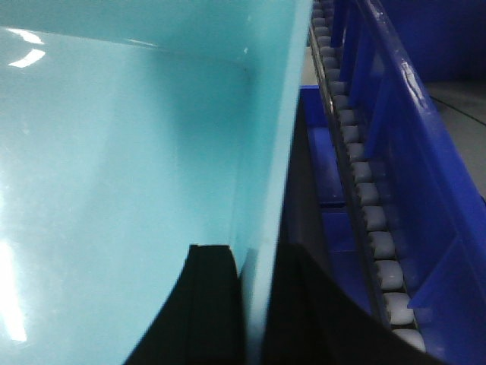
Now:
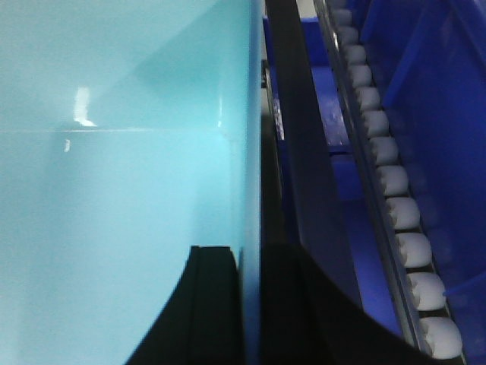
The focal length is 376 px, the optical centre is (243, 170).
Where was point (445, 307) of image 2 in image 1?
[414, 322]
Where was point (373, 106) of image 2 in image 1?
[359, 158]
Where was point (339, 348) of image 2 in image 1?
on the gripper
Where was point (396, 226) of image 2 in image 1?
[375, 255]
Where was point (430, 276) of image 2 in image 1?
[401, 295]
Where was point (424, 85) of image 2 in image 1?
[389, 140]
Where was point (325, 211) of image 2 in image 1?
[311, 238]
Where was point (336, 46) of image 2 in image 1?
[332, 111]
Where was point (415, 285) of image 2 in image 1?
[389, 303]
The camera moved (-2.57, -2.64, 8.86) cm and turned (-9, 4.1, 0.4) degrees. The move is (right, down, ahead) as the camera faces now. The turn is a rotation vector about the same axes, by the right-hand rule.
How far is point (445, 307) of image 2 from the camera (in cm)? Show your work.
Match in image 1: (414, 322)
Lens distortion: small
Without the rotation = (414, 322) rotated by (9, -4.1, -0.4) degrees = (376, 253)
Shift in x = 376 - 445 = -69 px
Pixels from centre = 376 - 243 = 133 px
Depth = (focal length * move right - pixels from centre * move ahead) / shift = (376 * (-2.57) - 133 * 8.86) / (-69) = (-966.32 - 1178.38) / (-69) = -2144.7 / (-69) = 31.1 cm
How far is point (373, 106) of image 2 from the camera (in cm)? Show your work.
Match in image 1: (359, 158)
Lens distortion: small
Without the rotation = (359, 158) rotated by (9, -4.1, -0.4) degrees = (332, 98)
Shift in x = 332 - 373 = -41 px
Pixels from centre = 332 - 243 = 89 px
Depth = (focal length * move right - pixels from centre * move ahead) / shift = (376 * (-2.57) - 89 * 8.86) / (-41) = (-966.32 - 788.54) / (-41) = -1754.86 / (-41) = 42.8 cm
